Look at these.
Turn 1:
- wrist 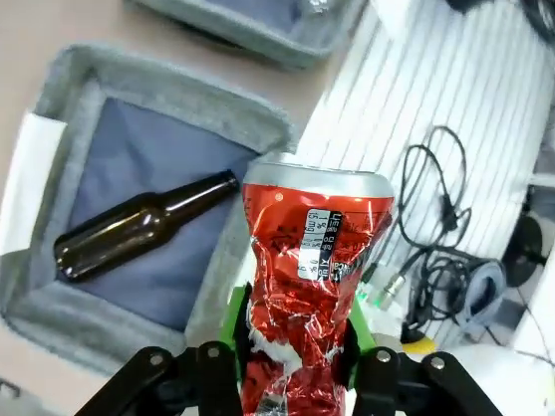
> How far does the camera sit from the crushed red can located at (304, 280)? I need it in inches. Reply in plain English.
The crushed red can located at (304, 280) is at a depth of 4.3 inches.
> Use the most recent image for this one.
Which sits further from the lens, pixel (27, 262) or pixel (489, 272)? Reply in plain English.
Of the pair pixel (489, 272) and pixel (27, 262), the one farther out is pixel (489, 272).
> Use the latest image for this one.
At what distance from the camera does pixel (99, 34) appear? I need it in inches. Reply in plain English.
The distance from the camera to pixel (99, 34) is 12.7 inches.
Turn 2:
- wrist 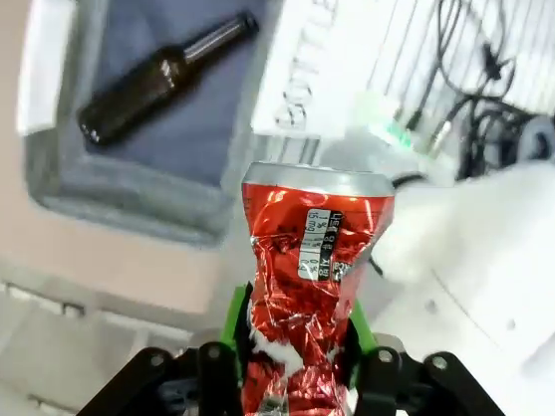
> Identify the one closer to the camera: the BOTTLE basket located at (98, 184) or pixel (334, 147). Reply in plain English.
Checking the BOTTLE basket located at (98, 184) against pixel (334, 147), the one with less depth is the BOTTLE basket located at (98, 184).
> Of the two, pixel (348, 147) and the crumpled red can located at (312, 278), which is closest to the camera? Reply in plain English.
Comparing pixel (348, 147) and the crumpled red can located at (312, 278), the smaller distance from the camera belongs to the crumpled red can located at (312, 278).
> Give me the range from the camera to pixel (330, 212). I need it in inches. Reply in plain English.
Pixel (330, 212) has a depth from the camera of 4.1 inches.
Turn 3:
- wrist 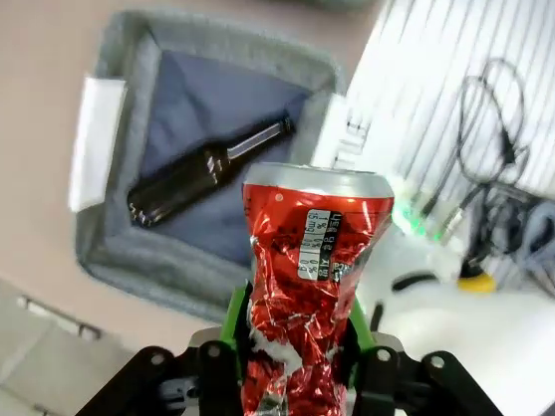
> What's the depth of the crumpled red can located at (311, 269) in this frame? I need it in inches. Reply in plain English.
In camera coordinates, the crumpled red can located at (311, 269) has a depth of 4.4 inches.
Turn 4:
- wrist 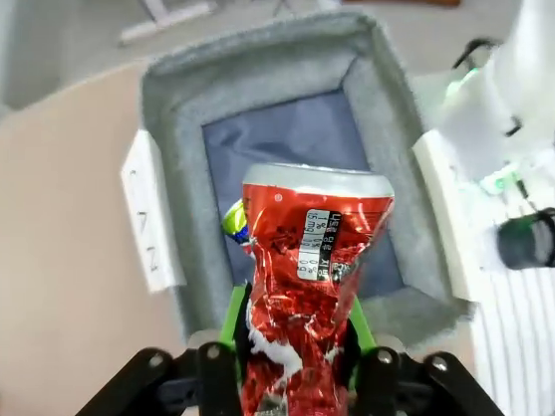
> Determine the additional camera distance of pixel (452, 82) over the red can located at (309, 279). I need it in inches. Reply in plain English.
With the red can located at (309, 279) set to zero depth, pixel (452, 82) sits at 16.7 inches.
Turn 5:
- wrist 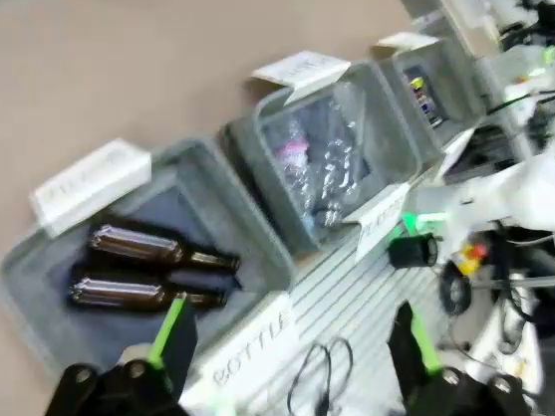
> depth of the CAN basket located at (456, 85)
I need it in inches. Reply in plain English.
The depth of the CAN basket located at (456, 85) is 31.4 inches.
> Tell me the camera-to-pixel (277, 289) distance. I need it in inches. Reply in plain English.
The camera sees pixel (277, 289) at a depth of 17.7 inches.
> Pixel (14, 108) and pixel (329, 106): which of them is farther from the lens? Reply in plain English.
Measured from the camera, the farther of pixel (14, 108) and pixel (329, 106) is pixel (329, 106).
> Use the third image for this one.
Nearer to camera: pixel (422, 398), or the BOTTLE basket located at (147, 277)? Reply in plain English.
Of pixel (422, 398) and the BOTTLE basket located at (147, 277), the one in front from the camera's view is pixel (422, 398).
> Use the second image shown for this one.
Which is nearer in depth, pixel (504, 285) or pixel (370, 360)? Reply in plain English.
Looking at pixel (504, 285) and pixel (370, 360), what sits nearer the lens is pixel (370, 360).
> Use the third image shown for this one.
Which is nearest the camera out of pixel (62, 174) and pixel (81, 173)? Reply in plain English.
When pixel (62, 174) and pixel (81, 173) are compared by distance to the camera, the closer is pixel (81, 173).
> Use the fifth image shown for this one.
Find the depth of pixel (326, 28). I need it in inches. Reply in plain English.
The z-distance from the camera to pixel (326, 28) is 26.9 inches.
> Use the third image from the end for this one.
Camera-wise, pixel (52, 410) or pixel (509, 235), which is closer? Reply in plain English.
Checking pixel (52, 410) against pixel (509, 235), the one with less depth is pixel (509, 235).
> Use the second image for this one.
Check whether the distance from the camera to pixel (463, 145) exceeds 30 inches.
nope
